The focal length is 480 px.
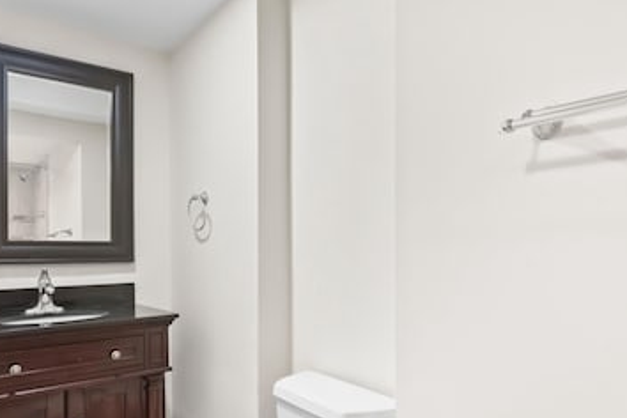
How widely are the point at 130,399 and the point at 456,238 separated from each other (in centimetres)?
154

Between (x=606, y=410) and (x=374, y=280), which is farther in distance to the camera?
(x=374, y=280)

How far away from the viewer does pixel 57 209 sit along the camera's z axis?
89.0 inches

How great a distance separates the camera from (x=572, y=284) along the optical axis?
0.81 metres

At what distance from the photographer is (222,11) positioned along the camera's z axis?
86.1 inches

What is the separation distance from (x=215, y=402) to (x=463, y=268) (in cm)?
156

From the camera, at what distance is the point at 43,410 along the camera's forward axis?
1691 mm

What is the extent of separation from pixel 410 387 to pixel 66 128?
6.69 ft

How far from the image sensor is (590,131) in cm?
81

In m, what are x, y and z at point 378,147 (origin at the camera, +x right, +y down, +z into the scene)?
(0.21, -0.19, 1.57)

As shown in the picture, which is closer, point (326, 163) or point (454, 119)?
point (454, 119)

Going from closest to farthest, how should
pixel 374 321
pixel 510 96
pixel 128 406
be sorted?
pixel 510 96, pixel 374 321, pixel 128 406

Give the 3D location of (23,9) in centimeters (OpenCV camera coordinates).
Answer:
(-127, -86, 220)

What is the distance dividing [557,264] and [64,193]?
7.14ft

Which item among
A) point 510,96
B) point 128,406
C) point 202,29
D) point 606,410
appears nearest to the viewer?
point 606,410

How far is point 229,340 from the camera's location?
202 centimetres

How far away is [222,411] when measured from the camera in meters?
2.05

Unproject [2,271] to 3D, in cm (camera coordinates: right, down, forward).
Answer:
(-137, 28, 211)

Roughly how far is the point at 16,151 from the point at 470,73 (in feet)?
6.64

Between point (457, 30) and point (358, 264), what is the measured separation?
817 mm

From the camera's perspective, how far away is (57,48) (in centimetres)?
232

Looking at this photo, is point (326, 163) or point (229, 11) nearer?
point (326, 163)

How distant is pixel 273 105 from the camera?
194 cm
